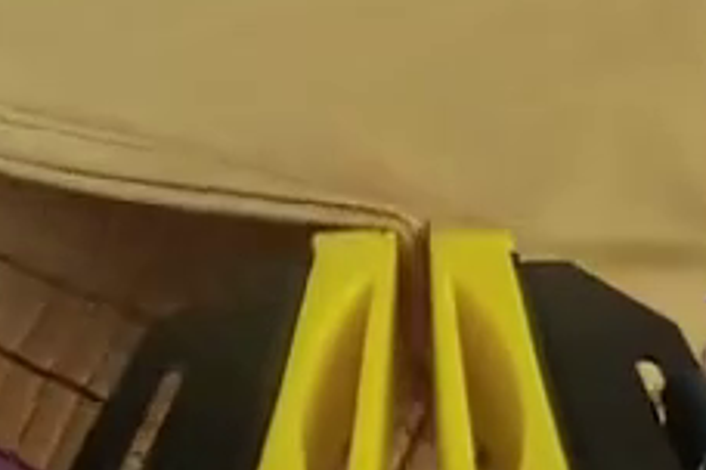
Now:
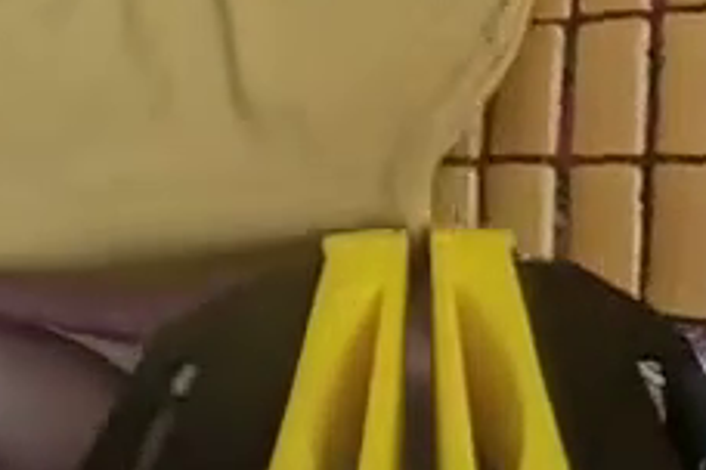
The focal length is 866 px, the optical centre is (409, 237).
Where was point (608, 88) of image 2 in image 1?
out of view
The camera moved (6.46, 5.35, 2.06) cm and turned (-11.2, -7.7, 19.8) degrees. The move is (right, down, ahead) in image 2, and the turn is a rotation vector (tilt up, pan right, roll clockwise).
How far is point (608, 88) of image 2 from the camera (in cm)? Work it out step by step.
Match in image 1: out of view, so can't triangulate
Depth ≈ 20.1 cm
